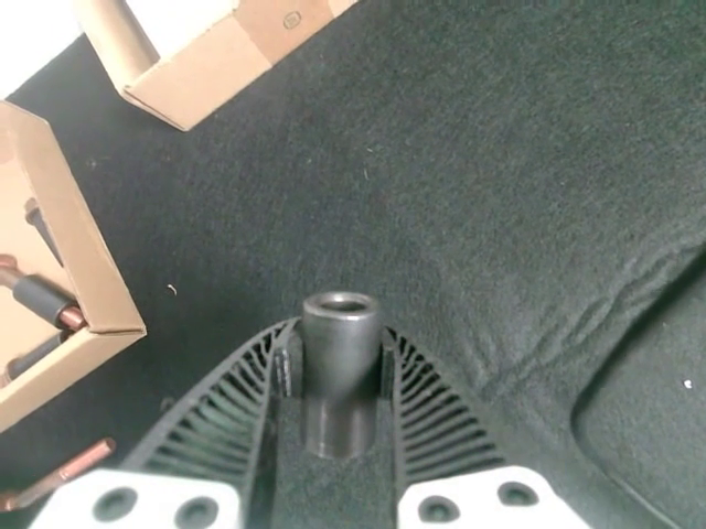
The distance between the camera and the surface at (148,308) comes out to 0.27 metres.
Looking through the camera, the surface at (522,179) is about 0.23 metres away.
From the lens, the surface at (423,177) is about 0.24 metres away.
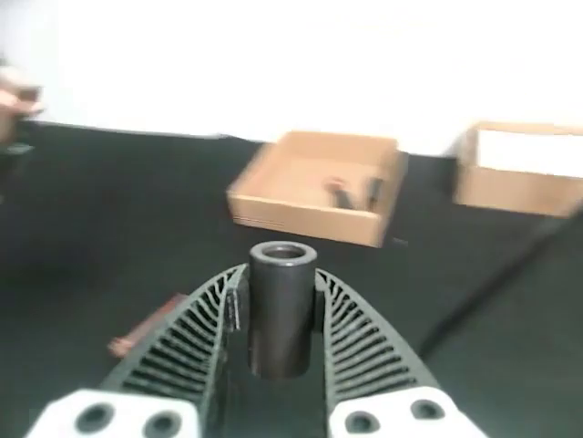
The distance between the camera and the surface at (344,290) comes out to 0.12 metres.
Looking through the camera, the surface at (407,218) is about 0.44 metres away.
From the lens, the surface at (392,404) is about 0.07 metres away.
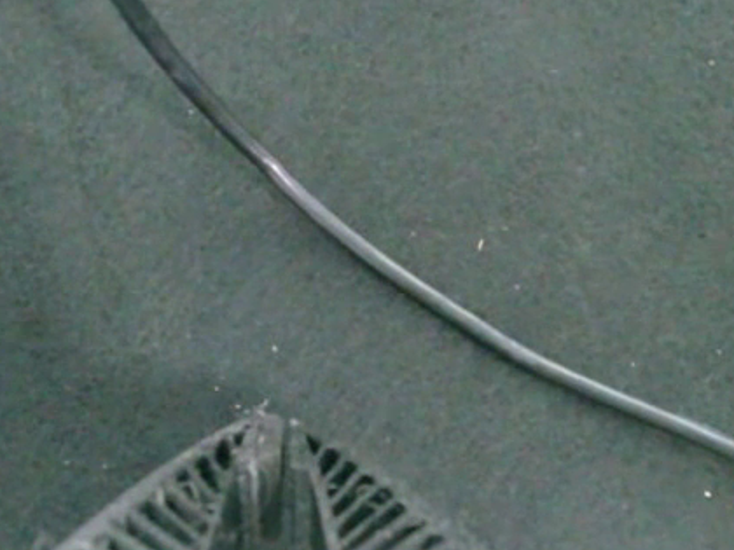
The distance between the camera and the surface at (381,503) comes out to 0.11 metres.
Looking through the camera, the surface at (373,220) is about 0.17 metres away.
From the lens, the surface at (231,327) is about 0.17 metres away.
